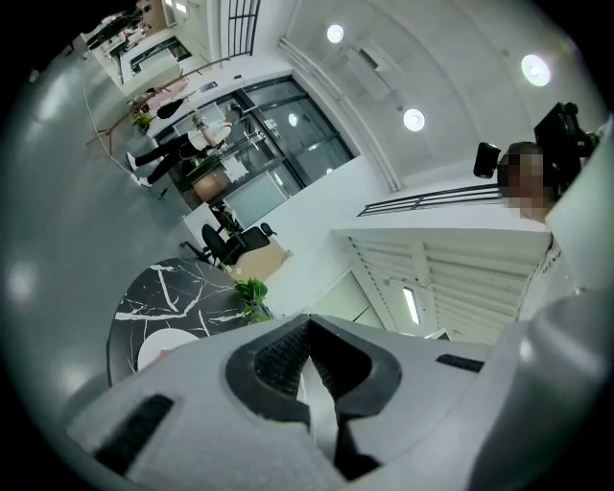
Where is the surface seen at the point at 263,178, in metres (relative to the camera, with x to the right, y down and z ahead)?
(-1.060, -1.585, 3.248)

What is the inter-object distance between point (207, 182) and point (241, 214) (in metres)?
1.13

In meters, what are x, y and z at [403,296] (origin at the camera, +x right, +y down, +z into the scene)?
(2.441, 1.338, 3.174)

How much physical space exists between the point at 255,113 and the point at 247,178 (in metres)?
1.88

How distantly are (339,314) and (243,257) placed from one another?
312.3 centimetres

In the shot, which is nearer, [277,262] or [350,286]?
[277,262]

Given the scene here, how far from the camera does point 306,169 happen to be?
359.3 cm

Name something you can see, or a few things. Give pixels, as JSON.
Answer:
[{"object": "plate", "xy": [158, 348]}]

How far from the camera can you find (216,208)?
2.53 meters

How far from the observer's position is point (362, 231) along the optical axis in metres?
2.56

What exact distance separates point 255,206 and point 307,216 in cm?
124.1

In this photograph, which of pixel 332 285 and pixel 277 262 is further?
pixel 332 285

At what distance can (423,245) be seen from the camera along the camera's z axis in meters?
1.79

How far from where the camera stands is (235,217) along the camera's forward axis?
2.91m

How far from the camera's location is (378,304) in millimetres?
4303

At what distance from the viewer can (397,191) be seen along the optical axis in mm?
3763

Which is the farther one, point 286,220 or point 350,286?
point 350,286

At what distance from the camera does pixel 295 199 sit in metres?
3.21
